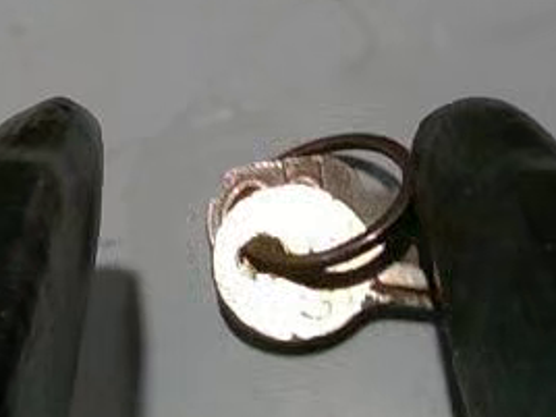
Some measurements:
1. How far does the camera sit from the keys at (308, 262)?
115mm
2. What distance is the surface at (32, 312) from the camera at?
66mm
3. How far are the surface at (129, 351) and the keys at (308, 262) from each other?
27mm
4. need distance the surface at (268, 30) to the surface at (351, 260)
58mm
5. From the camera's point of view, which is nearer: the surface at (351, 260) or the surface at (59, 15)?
The surface at (351, 260)
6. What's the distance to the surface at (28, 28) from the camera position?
167mm
